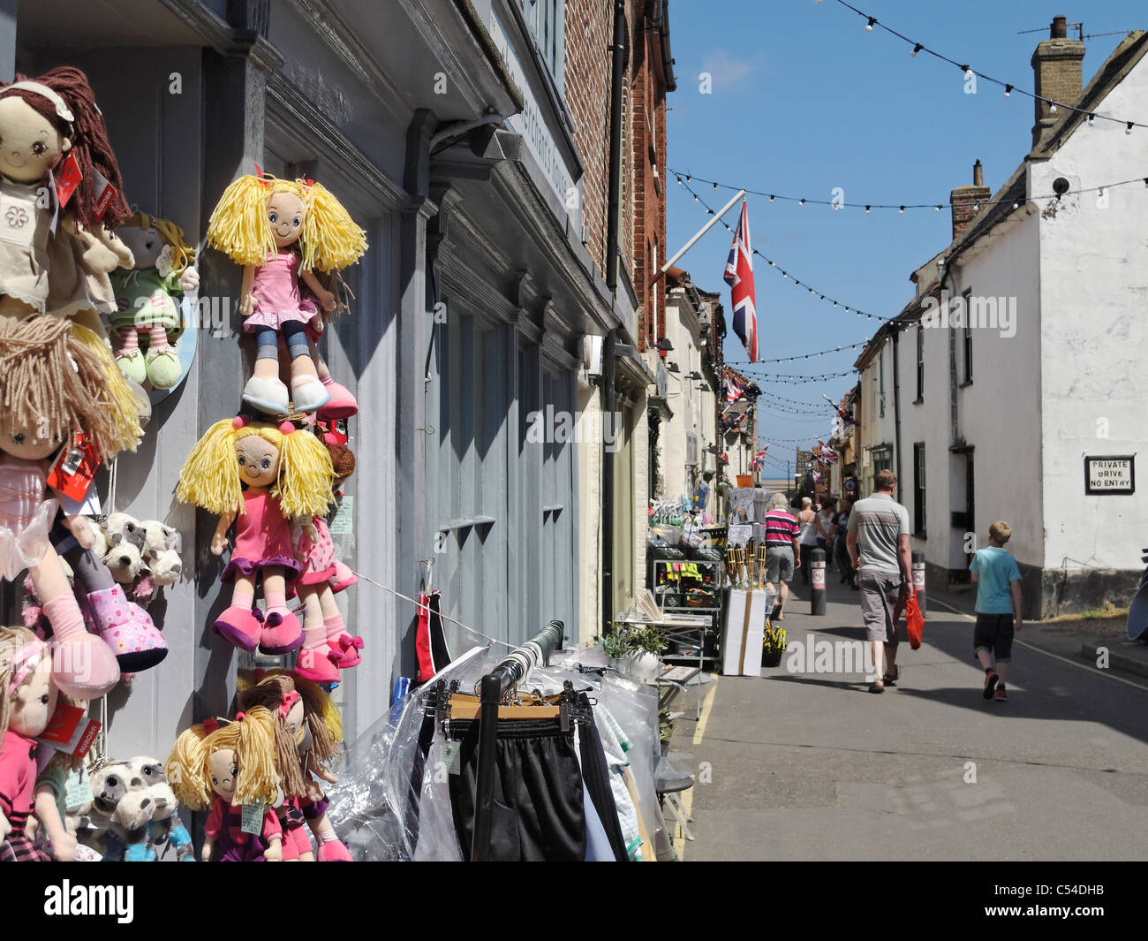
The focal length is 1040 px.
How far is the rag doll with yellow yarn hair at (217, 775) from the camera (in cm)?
240.4
